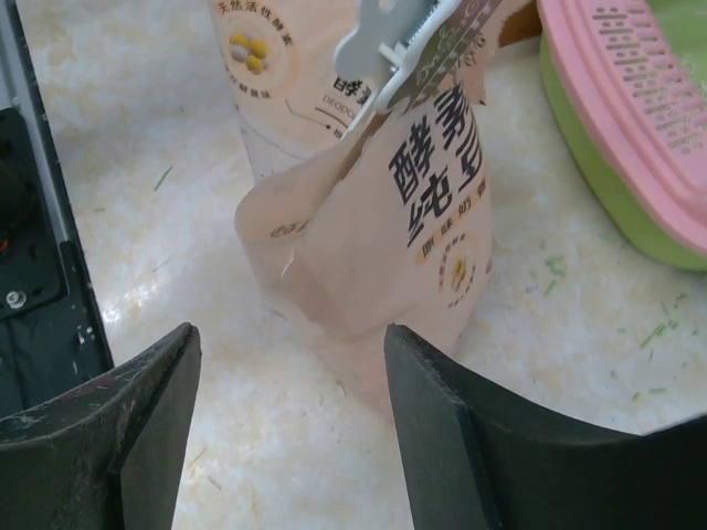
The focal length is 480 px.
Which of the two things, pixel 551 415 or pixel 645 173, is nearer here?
pixel 551 415

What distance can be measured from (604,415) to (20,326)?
1.428 ft

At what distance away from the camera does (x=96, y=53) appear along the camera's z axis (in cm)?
44.3

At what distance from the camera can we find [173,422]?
0.107m

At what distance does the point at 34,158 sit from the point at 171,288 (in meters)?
0.187

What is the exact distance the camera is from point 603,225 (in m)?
0.389

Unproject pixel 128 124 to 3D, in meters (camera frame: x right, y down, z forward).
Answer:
(-0.205, -0.128, 0.417)

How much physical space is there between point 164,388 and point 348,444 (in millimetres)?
254

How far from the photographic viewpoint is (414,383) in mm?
109

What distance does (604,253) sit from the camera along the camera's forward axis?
1.252 ft

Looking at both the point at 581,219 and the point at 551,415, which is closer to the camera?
the point at 551,415

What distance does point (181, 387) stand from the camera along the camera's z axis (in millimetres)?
115

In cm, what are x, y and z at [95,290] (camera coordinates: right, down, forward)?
(-20.7, 2.1, 36.4)

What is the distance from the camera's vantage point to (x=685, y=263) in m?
0.346

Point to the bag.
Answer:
(382, 233)

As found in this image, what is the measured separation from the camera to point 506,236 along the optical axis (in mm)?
384

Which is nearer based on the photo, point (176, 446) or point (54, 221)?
point (176, 446)

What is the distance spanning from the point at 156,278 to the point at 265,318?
95mm
